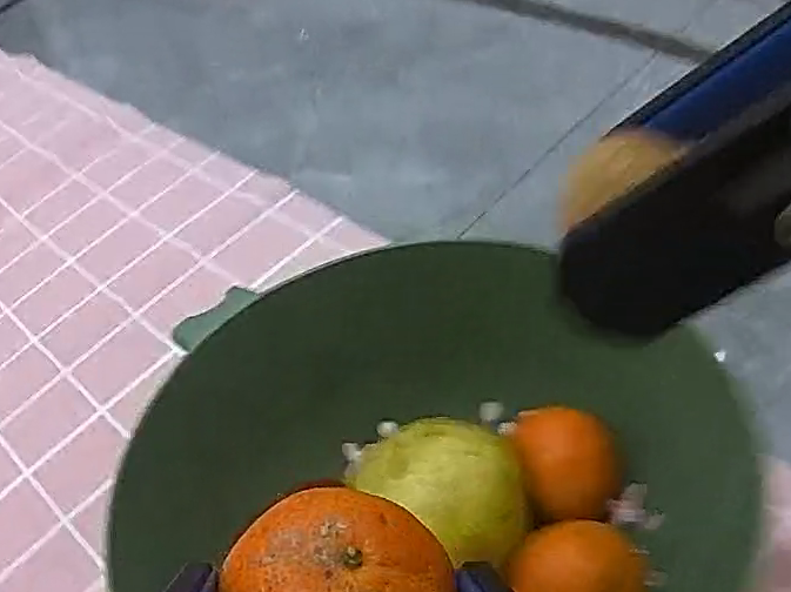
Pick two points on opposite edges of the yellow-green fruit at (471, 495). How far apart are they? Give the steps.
Real span ≈ 5.1 cm
Opposite edges: (392, 434), (523, 535)
Apparent span = √((523 − 392)² + (535 − 434)²) = 165 px
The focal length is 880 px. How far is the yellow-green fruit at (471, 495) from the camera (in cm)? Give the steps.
Distance from the camera = focal length × real span / apparent span = 880 × 5.1 / 165 = 27.2 cm
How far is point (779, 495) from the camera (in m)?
0.287
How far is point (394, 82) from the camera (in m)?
1.289
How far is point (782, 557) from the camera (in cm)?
27.2
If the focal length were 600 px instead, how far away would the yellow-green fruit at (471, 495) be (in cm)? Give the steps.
Distance from the camera = focal length × real span / apparent span = 600 × 5.1 / 165 = 18.5 cm
